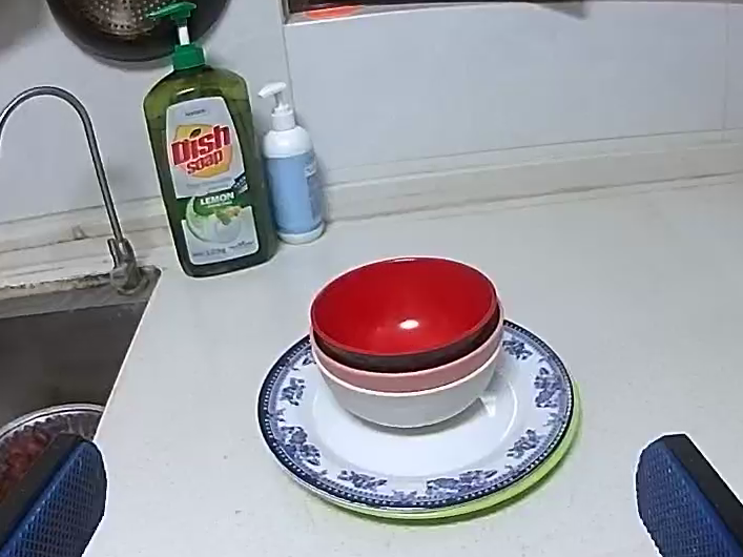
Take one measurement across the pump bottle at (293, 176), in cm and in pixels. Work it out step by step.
Physical size ≈ 18.0 cm
Endpoints: (280, 82), (303, 243)
Size in the image = √((303 - 280)² + (243 - 82)²) = 163 px
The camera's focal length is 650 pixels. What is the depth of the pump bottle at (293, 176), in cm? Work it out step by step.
Distance from the camera = focal length · physical size / size in the image = 650 · 18.0 / 163 = 71.8 cm
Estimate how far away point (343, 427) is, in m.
0.41
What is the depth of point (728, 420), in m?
0.39
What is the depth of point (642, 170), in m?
0.78
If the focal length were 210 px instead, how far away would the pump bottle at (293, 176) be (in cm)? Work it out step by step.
Distance from the camera = focal length · physical size / size in the image = 210 · 18.0 / 163 = 23.2 cm
